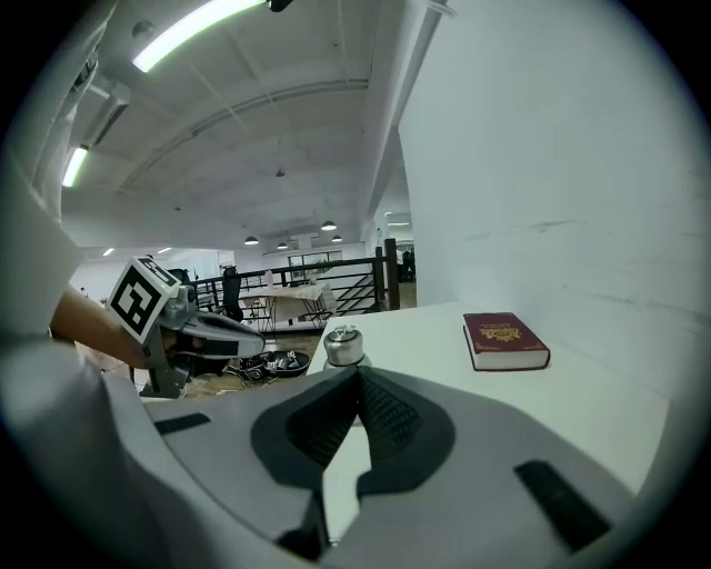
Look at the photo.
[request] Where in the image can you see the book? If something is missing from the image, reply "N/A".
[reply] <506, 341>
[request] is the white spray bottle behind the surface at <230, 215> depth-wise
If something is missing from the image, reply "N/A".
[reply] N/A
